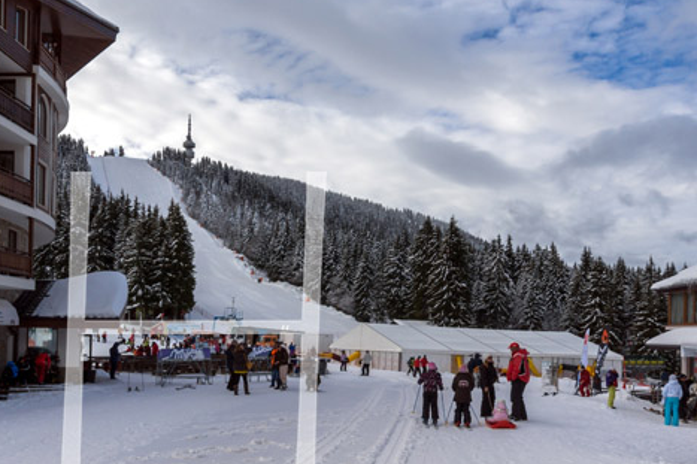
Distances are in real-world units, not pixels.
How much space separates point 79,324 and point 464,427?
635 inches

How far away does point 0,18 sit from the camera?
28.5 metres

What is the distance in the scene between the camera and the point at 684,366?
129ft

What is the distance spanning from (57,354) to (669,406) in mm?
23012

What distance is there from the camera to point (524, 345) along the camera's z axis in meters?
61.2

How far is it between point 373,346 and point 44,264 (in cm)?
3186

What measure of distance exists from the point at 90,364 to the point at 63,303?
21.4 ft

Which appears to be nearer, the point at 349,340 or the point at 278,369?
the point at 278,369

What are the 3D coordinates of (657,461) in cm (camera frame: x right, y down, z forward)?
(569, 420, 1686)

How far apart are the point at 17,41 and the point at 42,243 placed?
27.8 feet

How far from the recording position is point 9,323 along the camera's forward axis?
29.7 meters

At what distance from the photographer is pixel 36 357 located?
30691mm

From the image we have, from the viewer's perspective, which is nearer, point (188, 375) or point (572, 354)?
point (188, 375)

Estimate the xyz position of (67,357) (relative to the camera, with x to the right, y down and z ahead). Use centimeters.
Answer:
(-1039, 459, 3297)

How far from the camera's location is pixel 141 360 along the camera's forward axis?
38.4 metres

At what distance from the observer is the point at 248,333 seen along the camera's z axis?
63.9m

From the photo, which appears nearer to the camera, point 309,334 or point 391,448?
point 391,448

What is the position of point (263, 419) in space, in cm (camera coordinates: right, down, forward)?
(-196, 426, 2060)

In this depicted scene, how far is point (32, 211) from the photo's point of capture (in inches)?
1203

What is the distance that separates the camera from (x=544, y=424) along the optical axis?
23451 millimetres

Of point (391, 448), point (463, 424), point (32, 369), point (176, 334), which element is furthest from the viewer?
point (176, 334)

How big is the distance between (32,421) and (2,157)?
14128 millimetres

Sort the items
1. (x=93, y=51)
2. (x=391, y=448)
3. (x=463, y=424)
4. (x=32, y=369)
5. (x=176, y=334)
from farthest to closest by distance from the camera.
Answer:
(x=176, y=334)
(x=93, y=51)
(x=32, y=369)
(x=463, y=424)
(x=391, y=448)
